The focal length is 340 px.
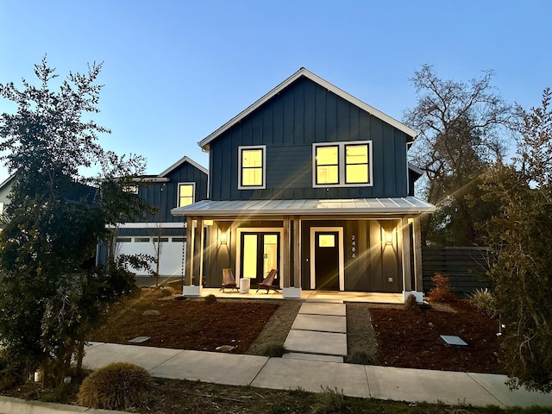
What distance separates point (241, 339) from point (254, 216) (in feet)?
17.0

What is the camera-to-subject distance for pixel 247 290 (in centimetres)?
1083

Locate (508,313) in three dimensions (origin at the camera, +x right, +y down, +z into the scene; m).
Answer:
(2.39, 1.10, 3.47)

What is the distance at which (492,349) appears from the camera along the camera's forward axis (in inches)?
226

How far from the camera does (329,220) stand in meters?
11.6

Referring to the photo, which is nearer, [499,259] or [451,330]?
[499,259]

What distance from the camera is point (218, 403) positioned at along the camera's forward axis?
12.2ft

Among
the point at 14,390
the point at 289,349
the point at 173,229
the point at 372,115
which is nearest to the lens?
the point at 14,390

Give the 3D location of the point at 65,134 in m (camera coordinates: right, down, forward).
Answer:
(-2.74, -0.94, 4.39)

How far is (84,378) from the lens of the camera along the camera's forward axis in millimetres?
4227

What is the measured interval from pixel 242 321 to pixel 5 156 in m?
5.26

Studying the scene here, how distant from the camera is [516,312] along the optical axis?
341 centimetres

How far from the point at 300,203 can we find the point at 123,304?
6578 mm

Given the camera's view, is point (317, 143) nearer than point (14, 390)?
No

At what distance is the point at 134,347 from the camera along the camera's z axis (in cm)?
590

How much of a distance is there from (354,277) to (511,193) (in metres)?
8.18

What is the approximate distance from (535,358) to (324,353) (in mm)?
3094

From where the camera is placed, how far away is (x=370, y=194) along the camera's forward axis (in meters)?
10.8

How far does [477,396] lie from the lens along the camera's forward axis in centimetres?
393

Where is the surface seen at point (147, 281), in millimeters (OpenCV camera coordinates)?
(-6125, 3568, 16109)

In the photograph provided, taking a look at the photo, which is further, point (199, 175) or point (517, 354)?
point (199, 175)

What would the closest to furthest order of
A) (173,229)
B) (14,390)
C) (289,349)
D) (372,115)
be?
(14,390) → (289,349) → (372,115) → (173,229)

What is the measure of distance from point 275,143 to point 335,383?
8572mm
